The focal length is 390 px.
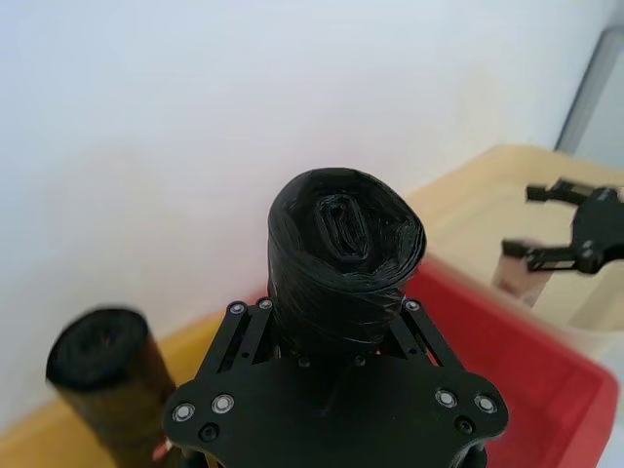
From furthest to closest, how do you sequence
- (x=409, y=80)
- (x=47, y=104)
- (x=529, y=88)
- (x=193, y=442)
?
(x=529, y=88)
(x=409, y=80)
(x=47, y=104)
(x=193, y=442)

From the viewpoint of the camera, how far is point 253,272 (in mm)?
334

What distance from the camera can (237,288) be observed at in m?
0.326

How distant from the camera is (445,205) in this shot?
0.566 m

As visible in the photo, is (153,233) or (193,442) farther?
(153,233)

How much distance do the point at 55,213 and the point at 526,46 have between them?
2.040 feet

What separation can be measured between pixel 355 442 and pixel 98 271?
204mm

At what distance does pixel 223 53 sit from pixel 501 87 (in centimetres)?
46.3

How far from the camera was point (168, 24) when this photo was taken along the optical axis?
20.6 centimetres

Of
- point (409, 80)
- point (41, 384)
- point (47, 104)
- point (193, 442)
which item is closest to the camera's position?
point (193, 442)

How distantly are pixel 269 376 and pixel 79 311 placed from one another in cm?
18.7

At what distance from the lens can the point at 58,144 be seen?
0.190 meters

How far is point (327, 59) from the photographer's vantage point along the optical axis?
0.294 metres

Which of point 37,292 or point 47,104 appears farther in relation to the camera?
point 37,292

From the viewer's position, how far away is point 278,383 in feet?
0.355

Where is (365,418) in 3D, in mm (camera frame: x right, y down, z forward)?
(14, 47, 97)

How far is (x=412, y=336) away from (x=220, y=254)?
0.194 meters

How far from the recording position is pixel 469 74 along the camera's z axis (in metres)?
0.466

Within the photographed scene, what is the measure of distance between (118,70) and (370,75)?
21.5 cm

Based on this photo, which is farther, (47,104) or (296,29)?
(296,29)

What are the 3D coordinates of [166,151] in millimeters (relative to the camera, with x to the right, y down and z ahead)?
(-88, -51, 232)

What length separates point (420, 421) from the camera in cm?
9.6

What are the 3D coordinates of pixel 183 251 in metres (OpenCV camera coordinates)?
(-0.091, 0.011, 0.273)
